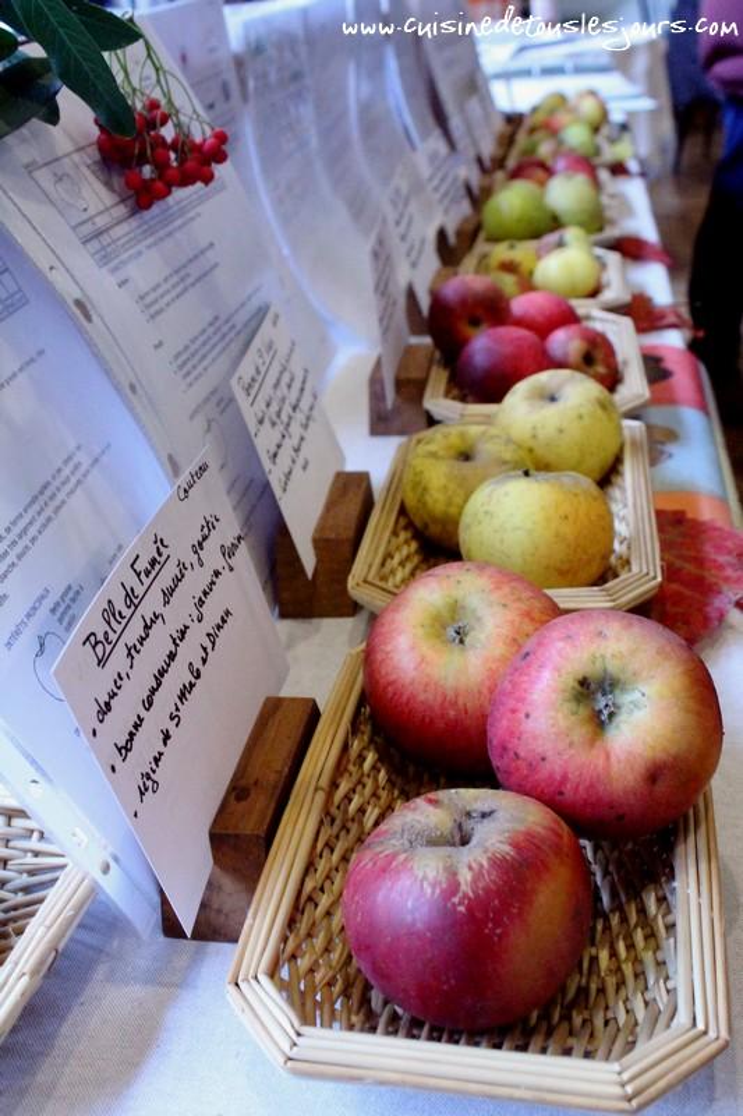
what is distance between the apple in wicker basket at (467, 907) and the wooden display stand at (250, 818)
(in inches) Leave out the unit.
4.1
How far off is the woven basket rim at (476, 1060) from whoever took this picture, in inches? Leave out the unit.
17.4
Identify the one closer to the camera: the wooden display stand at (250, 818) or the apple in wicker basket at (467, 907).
apple in wicker basket
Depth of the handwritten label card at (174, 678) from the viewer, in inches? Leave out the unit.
20.3
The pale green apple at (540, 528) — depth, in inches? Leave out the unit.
25.1
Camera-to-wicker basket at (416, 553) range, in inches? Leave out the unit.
28.2
